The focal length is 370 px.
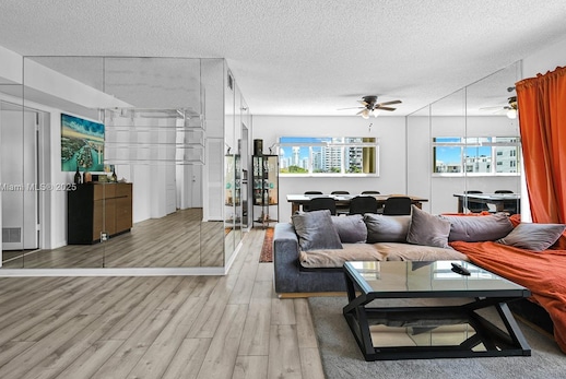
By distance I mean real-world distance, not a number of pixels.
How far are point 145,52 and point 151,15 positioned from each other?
40.8 inches

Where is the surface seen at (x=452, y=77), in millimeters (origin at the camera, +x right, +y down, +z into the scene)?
(2524, -1671, 5395)

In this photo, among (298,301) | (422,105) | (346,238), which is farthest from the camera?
(422,105)

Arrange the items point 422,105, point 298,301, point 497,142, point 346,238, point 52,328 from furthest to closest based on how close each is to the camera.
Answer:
point 422,105 > point 497,142 > point 346,238 > point 298,301 > point 52,328

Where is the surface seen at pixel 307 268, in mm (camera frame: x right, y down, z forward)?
(238, 757, 3521)

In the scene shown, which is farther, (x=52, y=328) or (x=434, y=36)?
(x=434, y=36)

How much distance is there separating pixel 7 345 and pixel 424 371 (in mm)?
2741

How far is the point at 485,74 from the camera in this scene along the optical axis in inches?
206

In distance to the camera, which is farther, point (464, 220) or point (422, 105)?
point (422, 105)

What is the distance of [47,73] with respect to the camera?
4403 millimetres

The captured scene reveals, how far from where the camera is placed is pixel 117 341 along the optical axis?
2580 millimetres

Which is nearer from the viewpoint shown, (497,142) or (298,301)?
(298,301)

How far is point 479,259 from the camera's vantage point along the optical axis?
3.52 meters

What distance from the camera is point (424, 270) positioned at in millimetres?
2973

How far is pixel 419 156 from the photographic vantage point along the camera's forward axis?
8.37 meters

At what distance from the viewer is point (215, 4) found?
9.98 ft

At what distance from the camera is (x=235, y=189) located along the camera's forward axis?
5.42 meters

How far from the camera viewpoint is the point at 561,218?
379 centimetres

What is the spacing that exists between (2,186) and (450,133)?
701cm

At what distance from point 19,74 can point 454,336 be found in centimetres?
510

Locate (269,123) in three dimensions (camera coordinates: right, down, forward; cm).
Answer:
(-32, -155, 863)

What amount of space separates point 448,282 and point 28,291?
397 cm

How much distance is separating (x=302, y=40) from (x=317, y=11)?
71 centimetres
